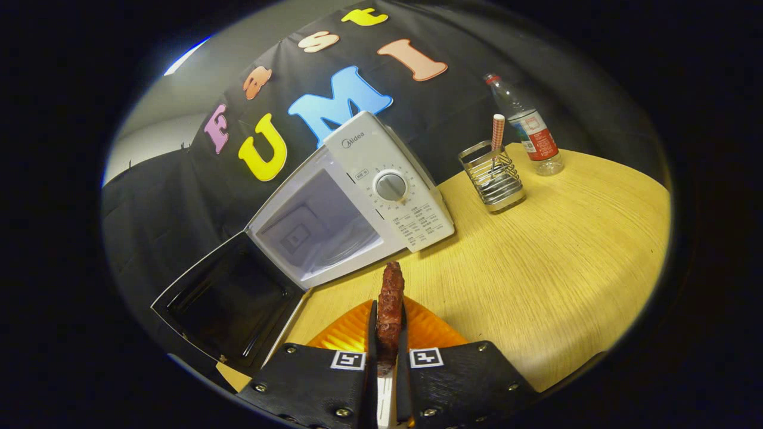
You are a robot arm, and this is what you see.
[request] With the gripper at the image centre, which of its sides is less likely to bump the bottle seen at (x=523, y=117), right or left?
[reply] left
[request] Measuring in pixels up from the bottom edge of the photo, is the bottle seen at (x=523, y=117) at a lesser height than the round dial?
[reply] no
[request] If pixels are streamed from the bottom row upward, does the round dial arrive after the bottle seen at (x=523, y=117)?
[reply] no
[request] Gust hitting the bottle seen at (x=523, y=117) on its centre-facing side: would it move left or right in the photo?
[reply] right
